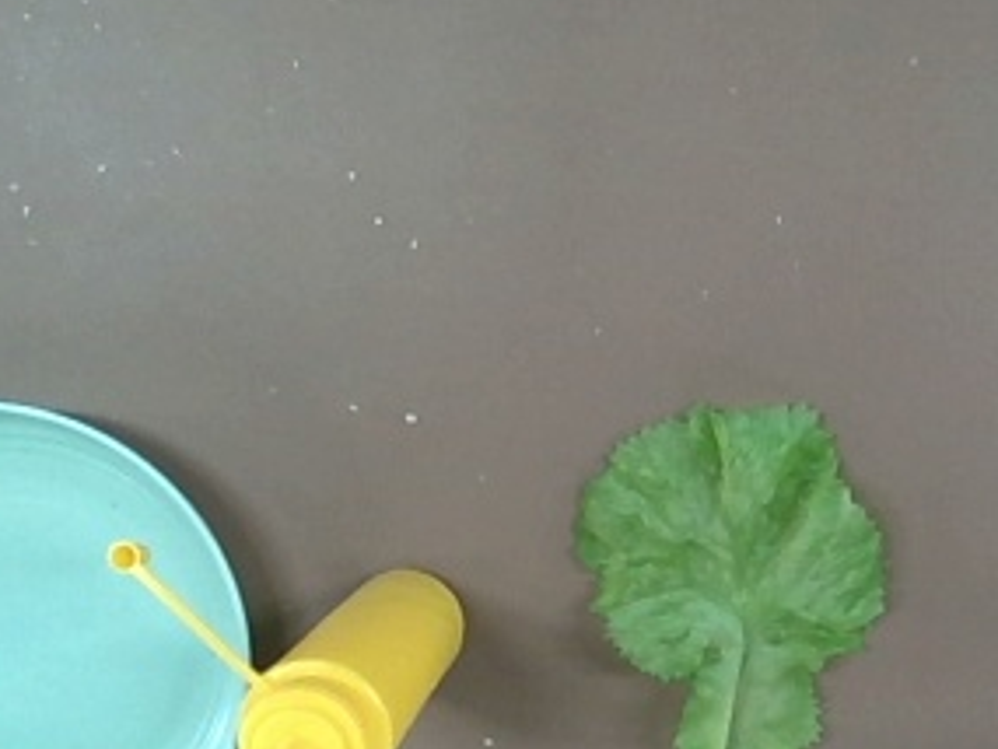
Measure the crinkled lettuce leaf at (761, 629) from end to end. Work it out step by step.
Actual size ≈ 14.5 cm
Endpoints: (673, 419), (812, 748)
Size in the image = √((812 − 673)² + (748 − 419)²) = 357 px
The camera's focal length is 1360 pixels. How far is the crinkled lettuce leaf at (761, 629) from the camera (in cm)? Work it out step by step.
Distance from the camera = focal length × actual size / size in the image = 1360 × 14.5 / 357 = 55.2 cm
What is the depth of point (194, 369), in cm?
53.5
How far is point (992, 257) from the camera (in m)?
0.53
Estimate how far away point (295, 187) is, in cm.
52.4
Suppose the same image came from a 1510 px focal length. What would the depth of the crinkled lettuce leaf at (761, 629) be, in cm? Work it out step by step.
Distance from the camera = focal length × actual size / size in the image = 1510 × 14.5 / 357 = 61.3 cm
